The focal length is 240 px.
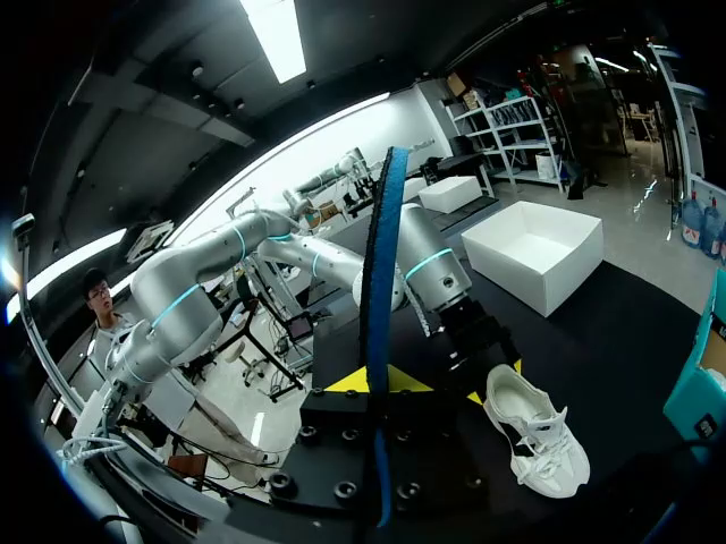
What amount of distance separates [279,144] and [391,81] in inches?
102.75

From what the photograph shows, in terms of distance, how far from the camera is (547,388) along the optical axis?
0.351 meters

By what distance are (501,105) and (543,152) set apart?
0.947m

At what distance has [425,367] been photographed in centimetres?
56.9

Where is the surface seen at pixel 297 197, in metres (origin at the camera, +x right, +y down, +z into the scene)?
(-0.492, -0.485, 1.306)

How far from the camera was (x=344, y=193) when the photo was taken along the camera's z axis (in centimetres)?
421.6

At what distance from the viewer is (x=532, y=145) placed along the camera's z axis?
100.65 inches

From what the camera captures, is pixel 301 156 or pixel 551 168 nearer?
pixel 551 168

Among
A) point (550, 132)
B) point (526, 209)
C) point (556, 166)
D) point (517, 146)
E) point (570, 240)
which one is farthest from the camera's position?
point (517, 146)

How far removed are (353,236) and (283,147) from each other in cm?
324.4

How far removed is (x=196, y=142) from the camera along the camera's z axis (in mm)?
2683

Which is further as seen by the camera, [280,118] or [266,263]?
[280,118]

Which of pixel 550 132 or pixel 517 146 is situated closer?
pixel 550 132

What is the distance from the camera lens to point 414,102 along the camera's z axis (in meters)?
3.907

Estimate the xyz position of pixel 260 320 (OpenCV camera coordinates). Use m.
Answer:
(-2.108, 0.724, 3.778)

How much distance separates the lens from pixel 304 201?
4.290ft

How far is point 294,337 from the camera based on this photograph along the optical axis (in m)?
1.838

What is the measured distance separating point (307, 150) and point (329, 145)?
0.429m

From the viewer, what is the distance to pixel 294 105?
11.570 ft

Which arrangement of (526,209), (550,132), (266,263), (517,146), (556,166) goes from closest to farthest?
1. (526,209)
2. (266,263)
3. (550,132)
4. (556,166)
5. (517,146)

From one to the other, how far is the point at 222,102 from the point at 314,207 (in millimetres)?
2620

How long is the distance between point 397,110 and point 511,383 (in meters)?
5.080

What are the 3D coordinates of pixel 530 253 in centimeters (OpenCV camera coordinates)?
(51.9, -8.9, 70.6)
